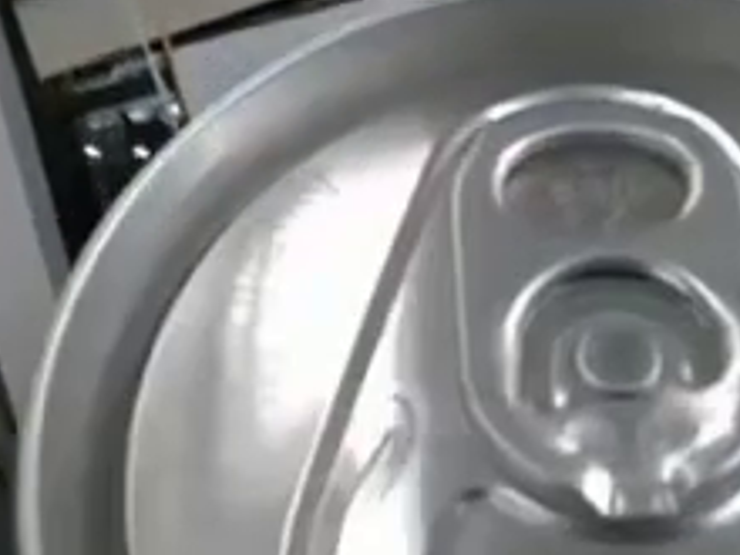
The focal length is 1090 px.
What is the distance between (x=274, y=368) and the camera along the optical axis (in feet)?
0.253

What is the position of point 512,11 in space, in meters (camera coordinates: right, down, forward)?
(0.012, -0.022, 0.086)

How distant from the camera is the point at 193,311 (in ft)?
0.264

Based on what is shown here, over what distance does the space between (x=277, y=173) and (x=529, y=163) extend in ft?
0.065

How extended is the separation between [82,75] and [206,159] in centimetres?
359.3

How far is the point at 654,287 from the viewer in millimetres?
72

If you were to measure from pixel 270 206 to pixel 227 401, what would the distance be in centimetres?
1.6

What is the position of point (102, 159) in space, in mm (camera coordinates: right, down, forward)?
(-841, -381, 3525)

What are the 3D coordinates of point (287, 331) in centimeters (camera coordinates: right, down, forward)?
(-0.6, 0.4, 7.8)

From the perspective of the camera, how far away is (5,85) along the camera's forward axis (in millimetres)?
3423

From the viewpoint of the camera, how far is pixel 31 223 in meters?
3.397

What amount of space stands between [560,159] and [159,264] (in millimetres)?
30

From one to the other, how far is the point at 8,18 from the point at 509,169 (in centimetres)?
371.4

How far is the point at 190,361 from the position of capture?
7.8cm

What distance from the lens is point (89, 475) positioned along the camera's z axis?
0.074 metres

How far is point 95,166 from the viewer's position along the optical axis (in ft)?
11.586

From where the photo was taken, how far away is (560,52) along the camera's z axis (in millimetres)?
87
